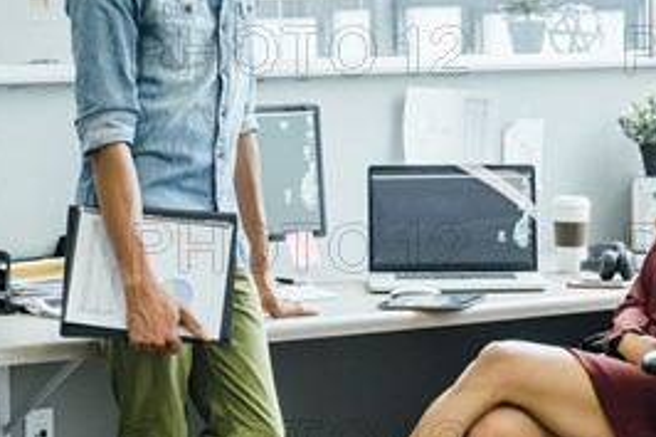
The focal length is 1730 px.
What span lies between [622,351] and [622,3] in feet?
4.85

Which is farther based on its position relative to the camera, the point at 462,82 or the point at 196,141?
the point at 462,82

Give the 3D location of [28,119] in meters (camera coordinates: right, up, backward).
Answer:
(-0.58, 0.19, -3.33)

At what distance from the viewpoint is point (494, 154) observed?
12.6 ft

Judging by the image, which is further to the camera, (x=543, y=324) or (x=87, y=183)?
(x=543, y=324)

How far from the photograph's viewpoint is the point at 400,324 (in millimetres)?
3102

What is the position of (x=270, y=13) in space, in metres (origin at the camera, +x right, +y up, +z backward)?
(-0.17, 0.59, -5.00)

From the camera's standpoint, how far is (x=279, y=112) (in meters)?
3.46

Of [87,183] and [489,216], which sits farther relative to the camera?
[489,216]

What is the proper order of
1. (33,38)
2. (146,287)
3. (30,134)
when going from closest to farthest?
(146,287)
(30,134)
(33,38)

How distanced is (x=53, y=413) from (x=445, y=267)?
0.82 m

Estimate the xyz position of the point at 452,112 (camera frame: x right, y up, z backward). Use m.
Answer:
(0.27, 0.23, -3.80)

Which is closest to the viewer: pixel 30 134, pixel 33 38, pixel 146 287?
pixel 146 287

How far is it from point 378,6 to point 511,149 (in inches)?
61.0

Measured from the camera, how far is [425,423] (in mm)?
3105

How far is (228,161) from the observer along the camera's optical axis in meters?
2.84

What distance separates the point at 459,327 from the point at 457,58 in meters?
0.60

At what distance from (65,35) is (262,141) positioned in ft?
4.93

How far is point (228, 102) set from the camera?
111 inches

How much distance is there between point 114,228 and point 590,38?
1960 millimetres

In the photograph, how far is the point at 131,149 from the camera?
8.95 feet

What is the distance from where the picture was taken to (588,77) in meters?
3.99

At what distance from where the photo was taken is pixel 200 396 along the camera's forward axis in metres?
2.88
